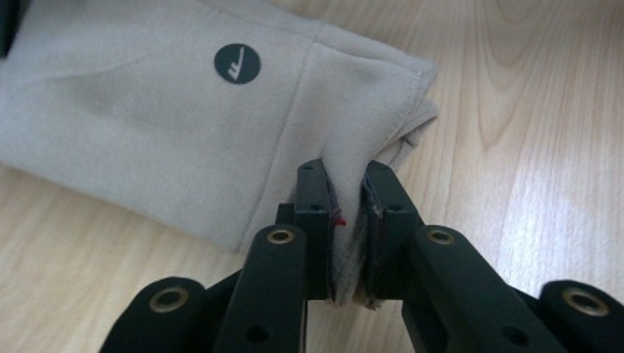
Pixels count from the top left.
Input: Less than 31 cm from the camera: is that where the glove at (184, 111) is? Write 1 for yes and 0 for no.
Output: 1
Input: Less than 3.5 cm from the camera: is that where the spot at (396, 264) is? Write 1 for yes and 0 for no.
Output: 0
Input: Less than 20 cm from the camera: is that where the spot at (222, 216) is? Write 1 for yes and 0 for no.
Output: 1
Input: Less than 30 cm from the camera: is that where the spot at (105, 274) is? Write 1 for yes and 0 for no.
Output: 1
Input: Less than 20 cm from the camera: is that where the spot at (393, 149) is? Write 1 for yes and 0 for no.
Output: 1
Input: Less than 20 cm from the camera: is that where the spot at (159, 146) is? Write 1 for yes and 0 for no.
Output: 1
